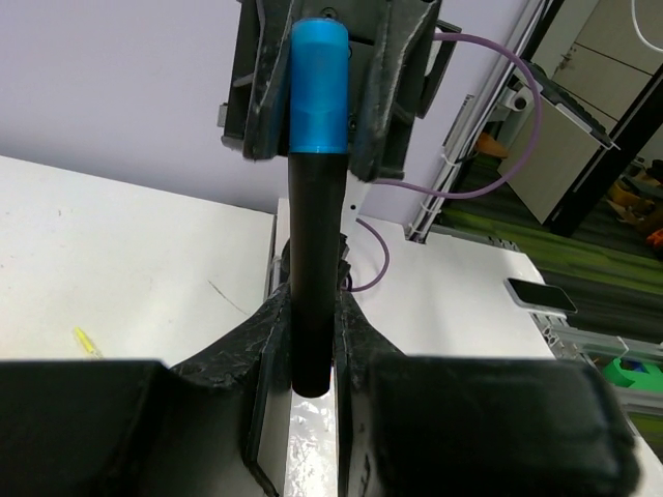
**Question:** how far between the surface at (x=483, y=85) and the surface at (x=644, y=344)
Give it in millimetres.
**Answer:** 604 millimeters

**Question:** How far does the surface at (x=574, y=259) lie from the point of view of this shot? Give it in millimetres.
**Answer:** 3019 millimeters

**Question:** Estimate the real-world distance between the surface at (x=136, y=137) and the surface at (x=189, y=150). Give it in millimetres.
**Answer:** 93 millimeters

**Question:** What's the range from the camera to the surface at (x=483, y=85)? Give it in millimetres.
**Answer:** 697 millimeters

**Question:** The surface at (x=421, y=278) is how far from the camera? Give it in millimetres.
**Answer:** 776 millimeters

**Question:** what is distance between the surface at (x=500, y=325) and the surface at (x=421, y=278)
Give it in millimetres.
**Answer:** 166 millimeters

